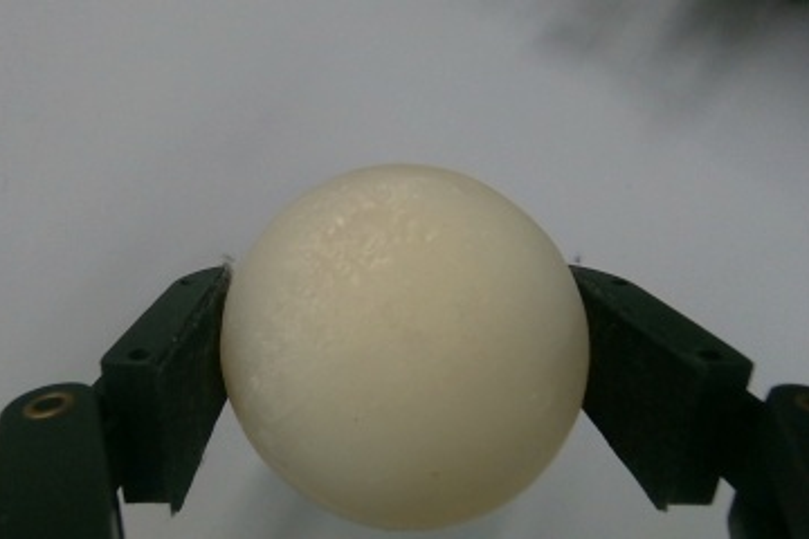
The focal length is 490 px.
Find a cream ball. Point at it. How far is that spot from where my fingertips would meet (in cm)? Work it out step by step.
Where the fingertips would meet: at (385, 302), depth: about 11.4 cm
Cream ball: at (405, 331), depth: about 7.4 cm
Ahead = object depth - fingertip depth = 7.4 - 11.4 = -4.0 cm
Right of the fingertips: about 0.0 cm
Down from the fingertips: about 0.2 cm
Total distance = sqrt(ahead^2 + right^2 + down^2) = sqrt((-4.0)^2 + 0.0^2 + 0.2^2) = 4.0 cm
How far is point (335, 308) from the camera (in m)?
0.076
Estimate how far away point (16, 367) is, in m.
0.171
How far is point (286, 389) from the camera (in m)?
0.076
